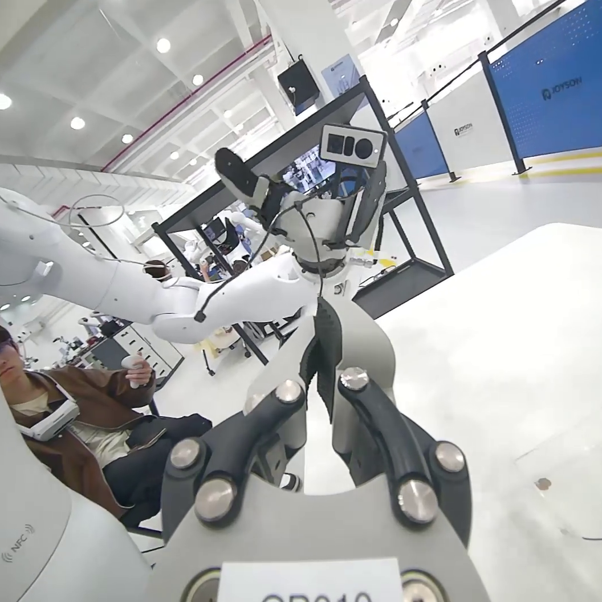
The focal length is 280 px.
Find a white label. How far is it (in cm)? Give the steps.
Position in the image: (338, 580)
Endpoints: (220, 580), (400, 580)
Apparent size = 400 - 220 = 180 px
Real size ~ 3.2 cm
Distance from the camera = focal length * real size / apparent size = 280 * 3.2 / 180 = 5.0 cm
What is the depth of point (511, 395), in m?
0.303
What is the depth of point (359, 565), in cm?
4.9
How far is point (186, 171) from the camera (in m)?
4.761
